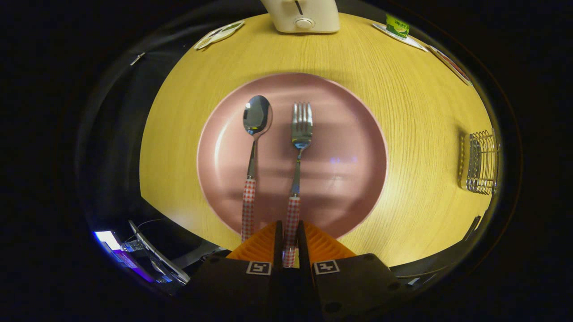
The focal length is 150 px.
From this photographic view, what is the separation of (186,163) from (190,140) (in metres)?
0.043

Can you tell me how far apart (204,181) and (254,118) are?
0.366ft

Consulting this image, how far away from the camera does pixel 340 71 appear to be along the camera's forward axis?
0.152m

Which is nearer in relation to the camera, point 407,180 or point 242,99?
point 407,180

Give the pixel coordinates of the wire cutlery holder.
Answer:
[481, 162]

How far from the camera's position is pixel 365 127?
13.4 centimetres

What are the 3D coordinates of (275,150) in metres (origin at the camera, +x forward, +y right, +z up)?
(0.167, -0.016, 0.021)

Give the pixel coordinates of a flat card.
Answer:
[218, 35]

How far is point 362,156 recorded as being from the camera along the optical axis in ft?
0.464

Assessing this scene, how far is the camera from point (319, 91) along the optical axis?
14.7 cm

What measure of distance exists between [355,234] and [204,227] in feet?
0.752

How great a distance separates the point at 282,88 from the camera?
0.159m

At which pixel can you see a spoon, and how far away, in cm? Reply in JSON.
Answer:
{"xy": [253, 147], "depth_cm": 16.3}

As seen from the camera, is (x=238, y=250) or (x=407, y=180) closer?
(x=238, y=250)

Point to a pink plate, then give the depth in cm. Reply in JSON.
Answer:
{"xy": [349, 147], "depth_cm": 14.7}

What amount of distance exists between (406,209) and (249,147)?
0.724 feet

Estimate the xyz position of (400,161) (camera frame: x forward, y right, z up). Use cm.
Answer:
(13.8, 13.2, 0.8)

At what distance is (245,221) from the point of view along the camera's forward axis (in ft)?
0.429

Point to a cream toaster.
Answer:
(304, 15)

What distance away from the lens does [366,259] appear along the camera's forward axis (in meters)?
0.061

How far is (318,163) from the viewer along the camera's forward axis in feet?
0.512

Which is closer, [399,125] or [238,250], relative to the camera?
[238,250]

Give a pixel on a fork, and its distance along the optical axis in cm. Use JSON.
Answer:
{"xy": [299, 147], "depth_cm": 15.3}
